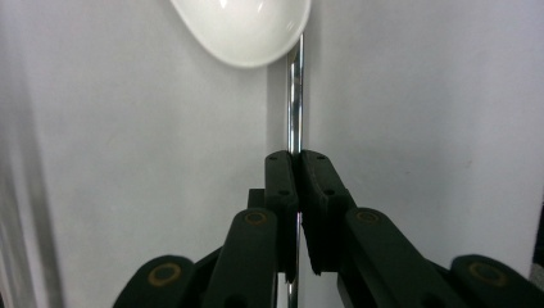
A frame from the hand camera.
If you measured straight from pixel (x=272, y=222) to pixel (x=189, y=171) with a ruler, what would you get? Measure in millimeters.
The Euclidean distance from pixel (x=272, y=222) to pixel (x=189, y=171) measures 60 millimeters.
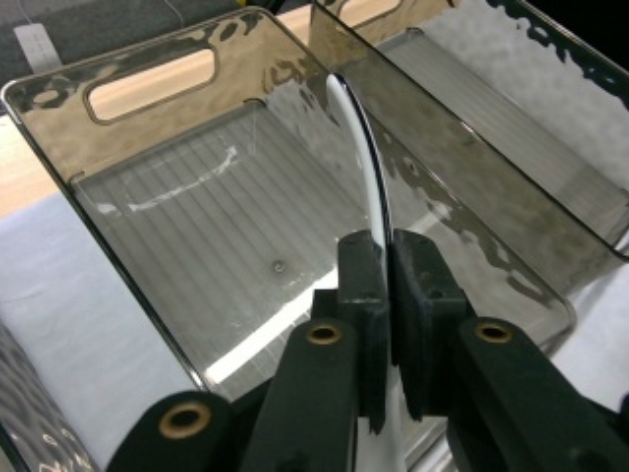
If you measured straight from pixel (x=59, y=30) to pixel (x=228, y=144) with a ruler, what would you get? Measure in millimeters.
The Euclidean distance from pixel (x=59, y=30) to pixel (x=228, y=144) measures 1291 millimeters.
